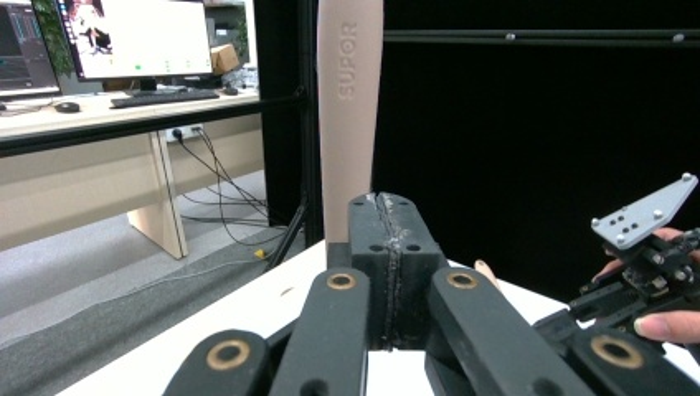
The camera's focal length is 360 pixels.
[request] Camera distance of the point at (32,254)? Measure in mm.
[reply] Approximately 1779 mm.
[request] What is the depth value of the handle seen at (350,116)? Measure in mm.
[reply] Approximately 173 mm.
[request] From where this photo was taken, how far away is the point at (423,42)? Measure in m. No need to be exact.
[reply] Approximately 1.17 m.
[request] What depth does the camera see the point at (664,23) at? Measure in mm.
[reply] Approximately 848 mm.
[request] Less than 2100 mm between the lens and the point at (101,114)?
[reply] Yep.
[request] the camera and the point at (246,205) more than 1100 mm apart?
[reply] Yep.
